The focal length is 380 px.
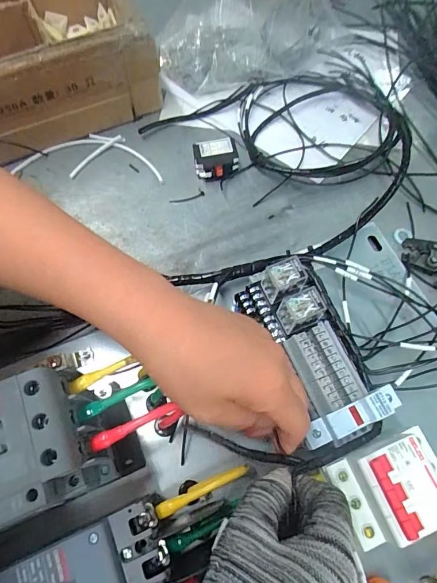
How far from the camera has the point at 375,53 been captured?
0.521 m

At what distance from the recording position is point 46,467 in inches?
8.04

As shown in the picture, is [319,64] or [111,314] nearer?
[111,314]

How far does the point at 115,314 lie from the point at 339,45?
51.5 cm

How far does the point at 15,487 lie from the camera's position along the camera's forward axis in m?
0.200

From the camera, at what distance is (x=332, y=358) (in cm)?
29.4

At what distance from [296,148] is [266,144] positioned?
0.120 ft

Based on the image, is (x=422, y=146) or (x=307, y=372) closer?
(x=307, y=372)

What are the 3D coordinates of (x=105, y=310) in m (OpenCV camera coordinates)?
(-0.066, 0.011, 0.223)

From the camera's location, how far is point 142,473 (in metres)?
0.308

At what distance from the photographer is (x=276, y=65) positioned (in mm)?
483

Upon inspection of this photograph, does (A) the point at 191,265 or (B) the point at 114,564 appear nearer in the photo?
(B) the point at 114,564

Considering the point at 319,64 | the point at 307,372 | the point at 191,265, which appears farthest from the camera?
the point at 319,64

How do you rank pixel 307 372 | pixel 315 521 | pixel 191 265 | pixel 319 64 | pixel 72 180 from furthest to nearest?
pixel 319 64 > pixel 72 180 > pixel 191 265 > pixel 307 372 > pixel 315 521

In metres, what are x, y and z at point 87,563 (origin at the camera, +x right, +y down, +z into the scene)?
(-0.078, 0.162, 0.225)

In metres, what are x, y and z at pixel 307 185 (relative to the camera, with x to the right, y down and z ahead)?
(0.101, -0.119, 0.427)

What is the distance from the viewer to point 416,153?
461mm

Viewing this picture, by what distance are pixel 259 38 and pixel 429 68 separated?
0.228 meters

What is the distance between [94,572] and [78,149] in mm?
412

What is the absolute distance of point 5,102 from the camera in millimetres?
379

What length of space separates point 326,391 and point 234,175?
26.3cm

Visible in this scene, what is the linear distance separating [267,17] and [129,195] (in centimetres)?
31.4

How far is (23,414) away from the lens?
21.4 centimetres
